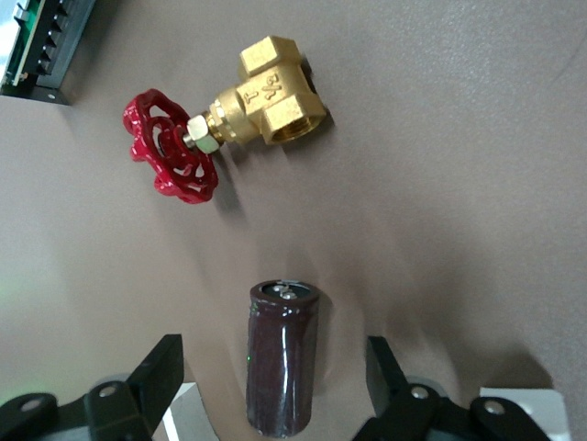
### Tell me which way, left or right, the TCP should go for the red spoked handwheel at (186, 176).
That's left.

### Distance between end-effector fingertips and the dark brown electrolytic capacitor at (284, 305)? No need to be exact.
I estimate 35 millimetres.

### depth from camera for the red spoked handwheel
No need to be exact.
The red spoked handwheel sits about 148 millimetres away.

